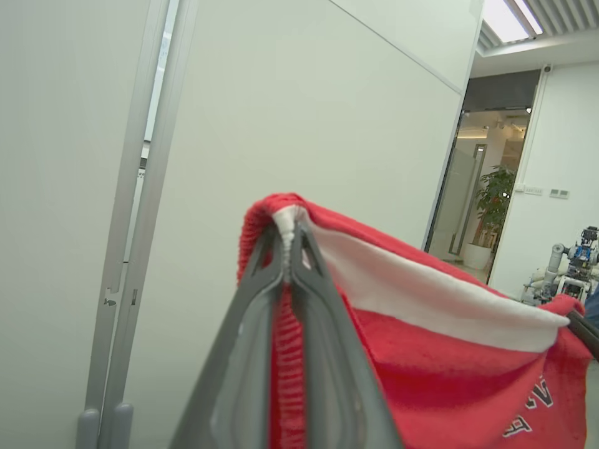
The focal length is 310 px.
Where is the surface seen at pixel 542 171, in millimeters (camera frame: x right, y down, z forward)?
(2657, -587, 3448)

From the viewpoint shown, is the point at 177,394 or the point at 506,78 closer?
the point at 177,394

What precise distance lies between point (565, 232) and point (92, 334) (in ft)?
13.596

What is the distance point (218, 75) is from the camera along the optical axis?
2.025 ft

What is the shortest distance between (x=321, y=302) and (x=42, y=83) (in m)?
0.615

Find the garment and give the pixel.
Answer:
(438, 375)

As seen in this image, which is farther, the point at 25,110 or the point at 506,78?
the point at 506,78

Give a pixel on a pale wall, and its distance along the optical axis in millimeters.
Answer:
(0, 188), 439 millimeters

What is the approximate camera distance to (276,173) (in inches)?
29.69

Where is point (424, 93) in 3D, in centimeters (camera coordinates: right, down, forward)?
(42.0, -44.2, 103.9)

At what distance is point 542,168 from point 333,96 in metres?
3.689

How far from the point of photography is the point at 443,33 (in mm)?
1065

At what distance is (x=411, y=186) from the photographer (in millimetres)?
1102

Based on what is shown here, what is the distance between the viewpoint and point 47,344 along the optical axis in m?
0.526

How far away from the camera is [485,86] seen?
384.3 centimetres

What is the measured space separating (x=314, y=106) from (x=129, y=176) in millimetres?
481

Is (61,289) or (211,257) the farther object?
(211,257)

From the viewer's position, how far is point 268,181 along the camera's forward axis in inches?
29.42

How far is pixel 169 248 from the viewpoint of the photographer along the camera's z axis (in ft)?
2.057
